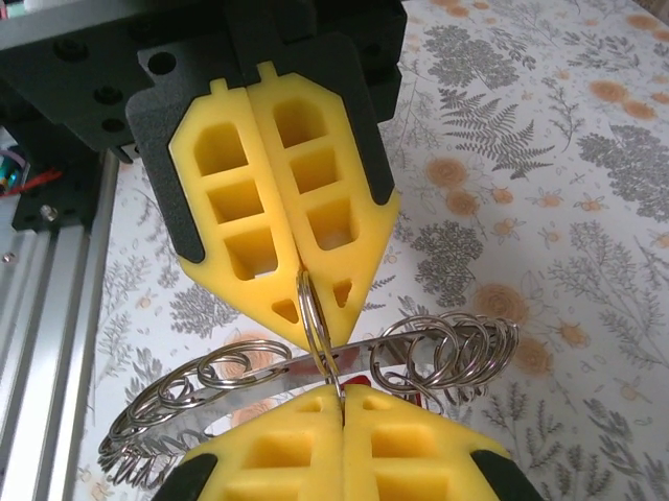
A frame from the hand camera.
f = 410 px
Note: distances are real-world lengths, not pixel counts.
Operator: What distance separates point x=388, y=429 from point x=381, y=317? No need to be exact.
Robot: Straight line: 24 centimeters.
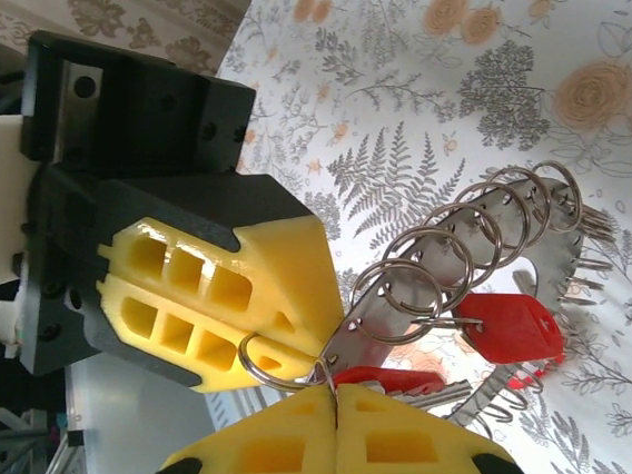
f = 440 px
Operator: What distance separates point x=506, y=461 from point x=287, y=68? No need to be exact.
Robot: Straight line: 50 centimeters.
